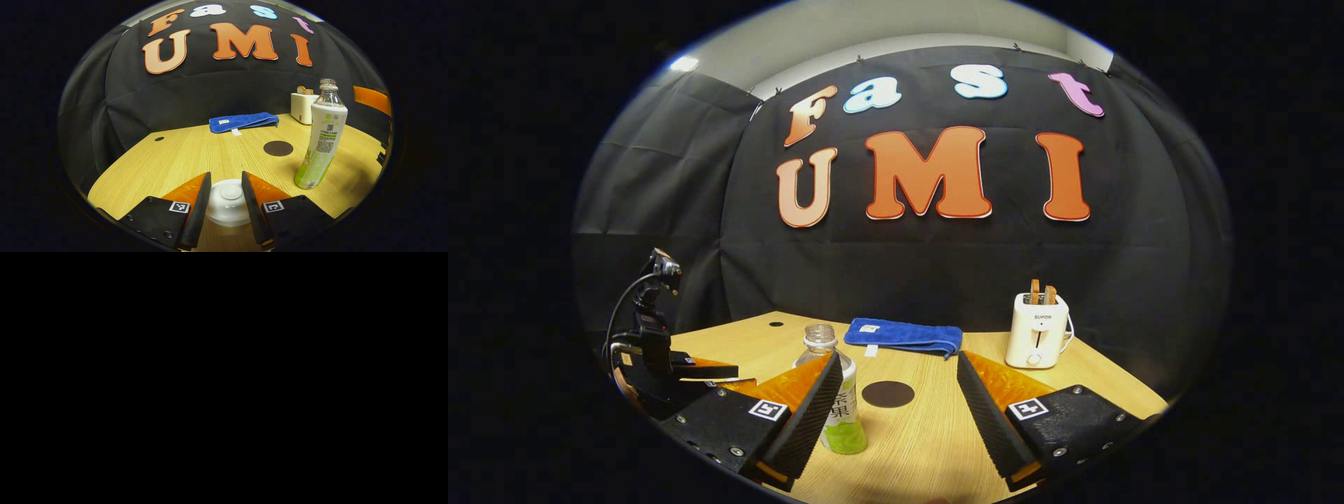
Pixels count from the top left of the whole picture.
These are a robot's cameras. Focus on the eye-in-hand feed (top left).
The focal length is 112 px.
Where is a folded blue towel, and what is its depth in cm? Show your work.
Location: (244, 122)
Edges: (210, 128), (279, 121)
Size in pixels = √((279 - 210)² + (128 - 121)²) = 69 px
True size ≈ 34.4 cm
Depth = focal length × true size / size in pixels = 112 × 34.4 / 69 = 55.8 cm
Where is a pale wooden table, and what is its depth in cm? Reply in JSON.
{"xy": [182, 154], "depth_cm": 36.6}
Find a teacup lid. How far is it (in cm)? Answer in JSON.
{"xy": [228, 201], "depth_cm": 10.2}
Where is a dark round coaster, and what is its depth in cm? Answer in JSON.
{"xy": [278, 148], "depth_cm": 31.7}
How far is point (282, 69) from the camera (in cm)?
46.1
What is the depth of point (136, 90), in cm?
48.5
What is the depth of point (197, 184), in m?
0.11
